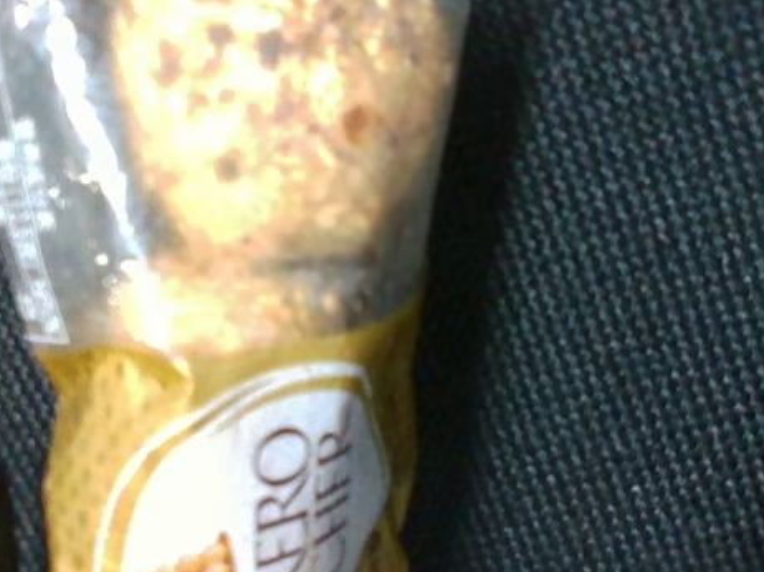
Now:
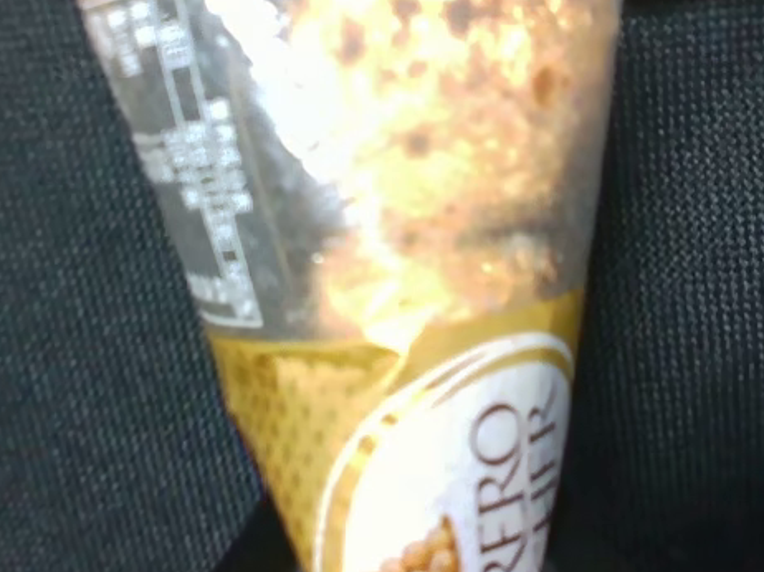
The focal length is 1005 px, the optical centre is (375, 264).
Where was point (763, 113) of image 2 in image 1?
out of view
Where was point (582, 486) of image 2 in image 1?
out of view
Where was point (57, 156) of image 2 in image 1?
out of view
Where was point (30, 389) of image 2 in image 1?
out of view
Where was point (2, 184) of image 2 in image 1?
out of view
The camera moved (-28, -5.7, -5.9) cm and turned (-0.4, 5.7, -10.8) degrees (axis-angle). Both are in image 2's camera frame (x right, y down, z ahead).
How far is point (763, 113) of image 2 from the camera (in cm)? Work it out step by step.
In image 1: out of view, so can't triangulate
Estimated depth ≈ 16.3 cm
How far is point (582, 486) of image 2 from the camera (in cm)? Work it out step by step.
In image 1: out of view, so can't triangulate
Estimated depth ≈ 17.9 cm
